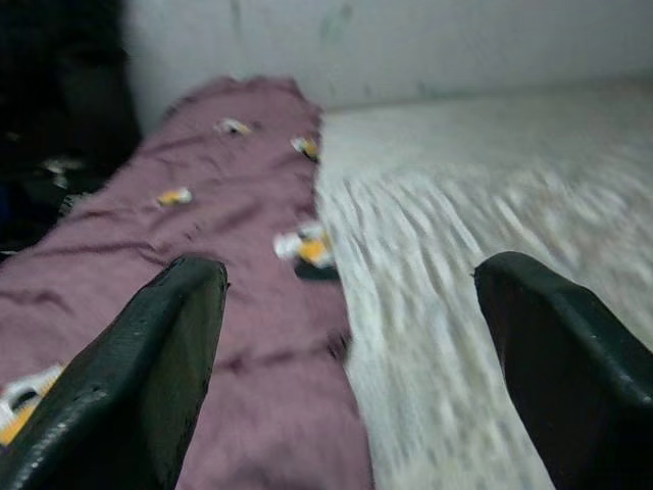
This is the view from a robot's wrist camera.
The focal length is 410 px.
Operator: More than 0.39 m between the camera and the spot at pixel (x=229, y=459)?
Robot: no
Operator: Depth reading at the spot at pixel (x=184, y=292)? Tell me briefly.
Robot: 0.075 m or so.
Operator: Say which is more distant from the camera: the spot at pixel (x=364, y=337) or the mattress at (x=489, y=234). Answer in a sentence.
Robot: The mattress at (x=489, y=234), it's more distant.
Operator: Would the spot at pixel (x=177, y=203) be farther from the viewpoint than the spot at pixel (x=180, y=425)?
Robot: yes
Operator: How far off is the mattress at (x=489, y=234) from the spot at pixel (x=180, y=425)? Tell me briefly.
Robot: Estimated: 0.532 m.
